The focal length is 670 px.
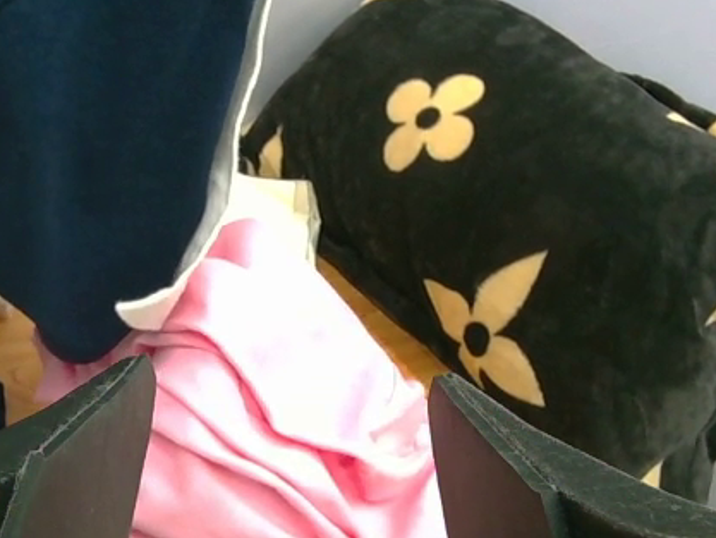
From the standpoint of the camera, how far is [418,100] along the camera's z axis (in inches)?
27.16

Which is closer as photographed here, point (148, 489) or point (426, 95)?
point (148, 489)

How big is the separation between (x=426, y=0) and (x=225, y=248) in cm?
56.2

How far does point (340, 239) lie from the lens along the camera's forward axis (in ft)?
2.517

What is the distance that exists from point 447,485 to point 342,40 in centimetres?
72.1

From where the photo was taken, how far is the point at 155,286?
24.1 centimetres

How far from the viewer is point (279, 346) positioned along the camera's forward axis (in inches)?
10.98

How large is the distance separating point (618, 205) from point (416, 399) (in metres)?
0.362

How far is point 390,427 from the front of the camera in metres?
0.295

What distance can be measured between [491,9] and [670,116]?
22.4 centimetres

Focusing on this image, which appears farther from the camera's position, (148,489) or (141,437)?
(148,489)

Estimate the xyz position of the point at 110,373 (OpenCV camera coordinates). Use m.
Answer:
(-0.049, 0.021, 0.128)

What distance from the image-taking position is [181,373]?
25.6 centimetres

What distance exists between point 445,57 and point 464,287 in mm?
241

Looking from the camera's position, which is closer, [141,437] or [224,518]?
[141,437]

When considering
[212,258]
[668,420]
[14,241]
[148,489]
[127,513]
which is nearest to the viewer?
[127,513]

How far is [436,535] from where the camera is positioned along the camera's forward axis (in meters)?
0.299

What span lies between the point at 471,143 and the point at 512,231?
9.7 cm

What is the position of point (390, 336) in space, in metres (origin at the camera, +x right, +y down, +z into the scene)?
(0.033, 0.071, 0.716)

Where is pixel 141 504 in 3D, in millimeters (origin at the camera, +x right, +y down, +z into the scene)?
(-82, 89, 244)

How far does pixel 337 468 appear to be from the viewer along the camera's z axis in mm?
277

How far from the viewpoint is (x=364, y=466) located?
28.0cm

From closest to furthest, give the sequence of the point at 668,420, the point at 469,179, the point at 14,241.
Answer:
the point at 14,241 → the point at 668,420 → the point at 469,179
